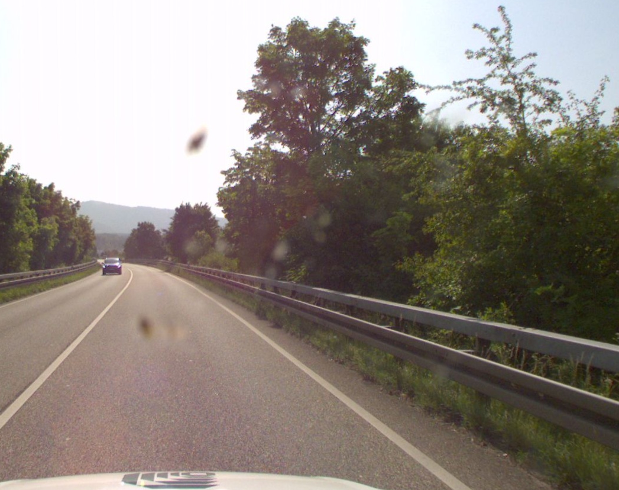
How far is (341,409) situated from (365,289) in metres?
7.22

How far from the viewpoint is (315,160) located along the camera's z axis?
63.1ft

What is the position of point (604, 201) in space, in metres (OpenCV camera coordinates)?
(3.02, -0.45, 7.26)

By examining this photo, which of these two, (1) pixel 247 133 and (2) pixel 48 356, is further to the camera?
(1) pixel 247 133

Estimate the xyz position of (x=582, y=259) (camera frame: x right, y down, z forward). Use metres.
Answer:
(3.08, 0.18, 7.94)

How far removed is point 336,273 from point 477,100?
6049 mm

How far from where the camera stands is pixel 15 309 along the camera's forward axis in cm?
1740

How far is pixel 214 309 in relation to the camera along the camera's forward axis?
58.2ft

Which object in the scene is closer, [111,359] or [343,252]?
[111,359]

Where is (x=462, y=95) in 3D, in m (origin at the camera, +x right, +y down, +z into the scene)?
(2.01, -2.09, 9.06)

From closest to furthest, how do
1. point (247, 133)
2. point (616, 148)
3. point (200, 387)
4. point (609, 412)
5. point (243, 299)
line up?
point (609, 412) < point (200, 387) < point (616, 148) < point (243, 299) < point (247, 133)

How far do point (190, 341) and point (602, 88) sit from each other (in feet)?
24.0

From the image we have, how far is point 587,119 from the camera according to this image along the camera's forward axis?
25.5 ft

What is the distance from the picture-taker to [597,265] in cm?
861

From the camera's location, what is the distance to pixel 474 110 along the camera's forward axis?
352 inches

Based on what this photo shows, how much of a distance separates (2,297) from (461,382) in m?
18.0

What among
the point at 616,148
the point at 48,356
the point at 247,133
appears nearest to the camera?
the point at 616,148

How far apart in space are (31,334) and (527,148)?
9.83 meters

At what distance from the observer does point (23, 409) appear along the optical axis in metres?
5.63

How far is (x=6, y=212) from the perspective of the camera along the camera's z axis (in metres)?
25.3

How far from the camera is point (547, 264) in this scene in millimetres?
7622

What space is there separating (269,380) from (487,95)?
505 centimetres

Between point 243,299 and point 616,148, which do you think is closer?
point 616,148
